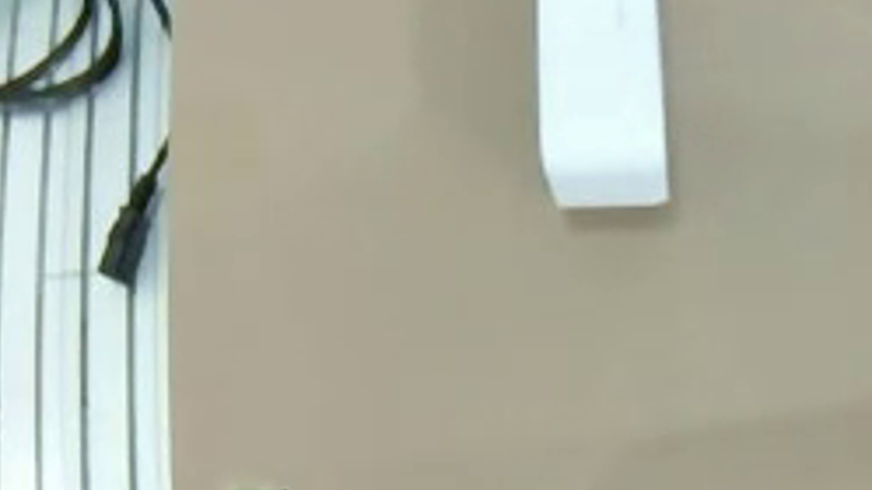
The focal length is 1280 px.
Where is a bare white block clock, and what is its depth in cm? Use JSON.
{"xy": [600, 40], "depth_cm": 50.3}
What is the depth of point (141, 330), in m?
0.685
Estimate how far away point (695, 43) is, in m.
0.580
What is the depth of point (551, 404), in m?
0.525
